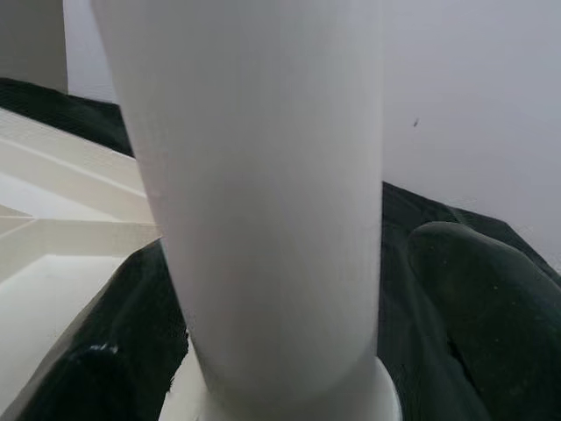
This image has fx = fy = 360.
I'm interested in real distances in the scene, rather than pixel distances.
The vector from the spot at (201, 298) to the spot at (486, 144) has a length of 0.518 meters.
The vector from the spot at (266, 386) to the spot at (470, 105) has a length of 0.501 meters.
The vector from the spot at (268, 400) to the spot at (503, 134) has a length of 0.519 meters.
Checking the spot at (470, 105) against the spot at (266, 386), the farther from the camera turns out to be the spot at (470, 105).
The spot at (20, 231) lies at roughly 0.281 meters from the camera.
